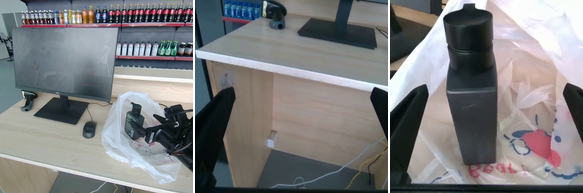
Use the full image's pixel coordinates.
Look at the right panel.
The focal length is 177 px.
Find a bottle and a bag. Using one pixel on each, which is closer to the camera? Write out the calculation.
Bottle: pixel (471, 102), depth ≈ 11.1 cm
Bag: pixel (570, 53), depth ≈ 17.4 cm
Comparison: 11.1 < 17.4
Closer to the camera: bottle
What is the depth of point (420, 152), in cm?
17.1
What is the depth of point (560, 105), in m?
0.21
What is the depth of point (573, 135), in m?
0.18
